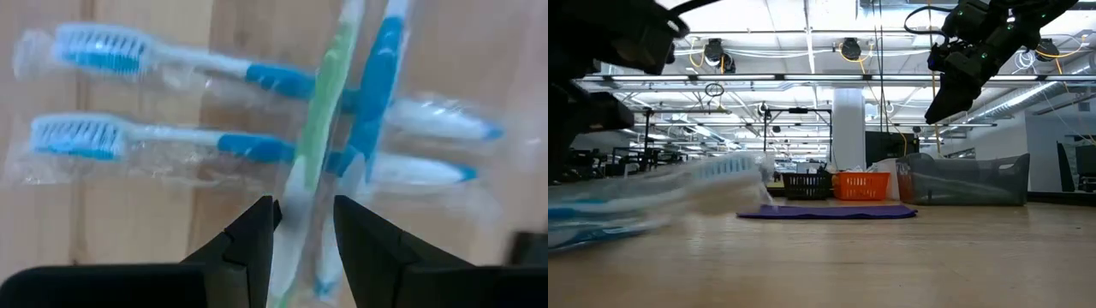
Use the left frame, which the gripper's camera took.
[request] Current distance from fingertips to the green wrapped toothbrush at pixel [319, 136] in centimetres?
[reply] 2.8 centimeters.
